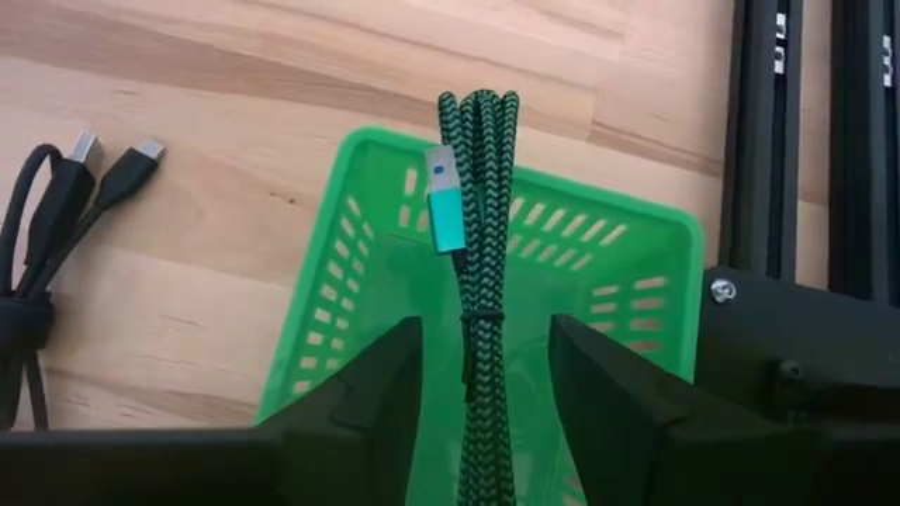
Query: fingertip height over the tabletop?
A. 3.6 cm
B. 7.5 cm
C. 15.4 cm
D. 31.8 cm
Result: B
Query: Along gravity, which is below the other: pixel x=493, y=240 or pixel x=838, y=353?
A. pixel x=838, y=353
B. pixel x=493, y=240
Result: A
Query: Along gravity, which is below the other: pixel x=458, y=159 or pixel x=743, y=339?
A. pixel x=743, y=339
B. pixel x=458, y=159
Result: A
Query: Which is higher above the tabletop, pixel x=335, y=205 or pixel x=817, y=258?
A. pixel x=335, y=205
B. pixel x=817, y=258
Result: A
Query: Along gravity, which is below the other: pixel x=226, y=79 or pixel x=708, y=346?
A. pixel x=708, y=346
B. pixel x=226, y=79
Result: B
